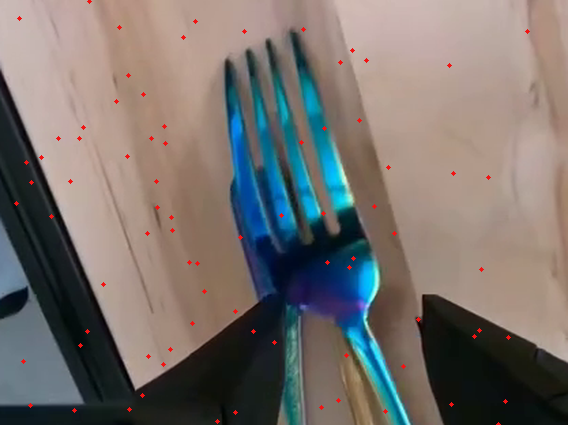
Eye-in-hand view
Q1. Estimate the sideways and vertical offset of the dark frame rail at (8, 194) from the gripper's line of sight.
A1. left: 104 mm, up: 20 mm

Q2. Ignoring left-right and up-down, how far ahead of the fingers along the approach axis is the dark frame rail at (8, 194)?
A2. 33 mm

